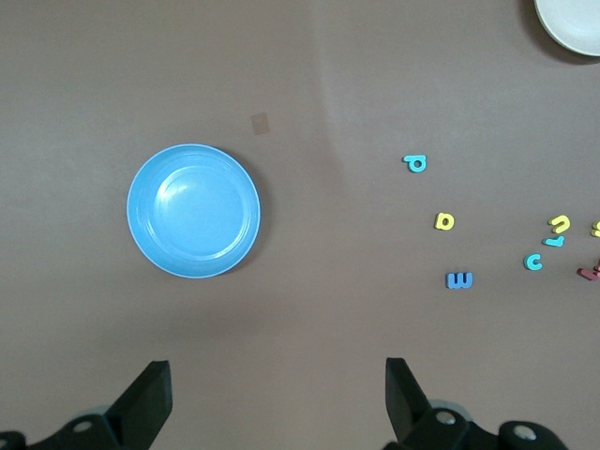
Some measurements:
1. the blue plate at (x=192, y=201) relative to the jaws, all three axes please
Roughly is fine.
left 0.16 metres, then up 0.07 metres, then forward 0.39 metres
